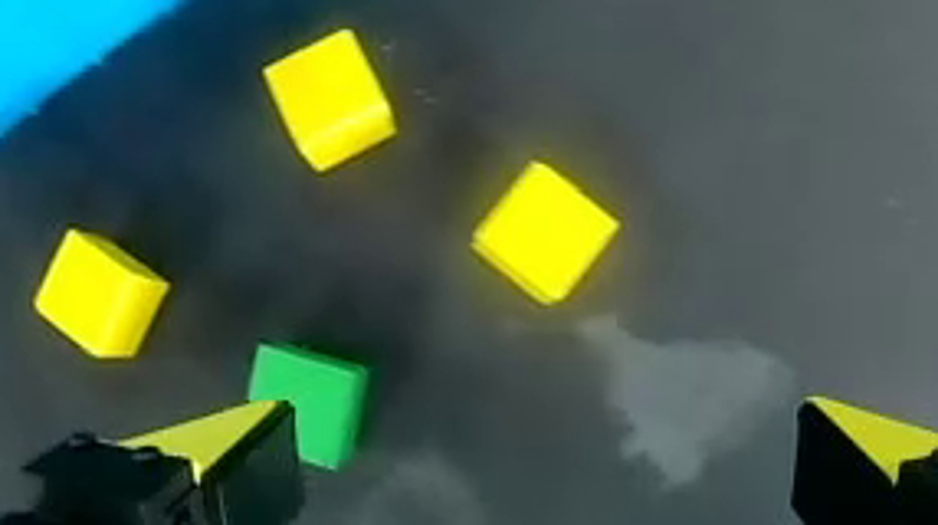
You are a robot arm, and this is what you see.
the yellow cube at [546, 231] span across:
1.2 inches
camera depth of the yellow cube at [546, 231]:
7.9 inches
camera depth of the small green cube at [329, 388]:
7.1 inches
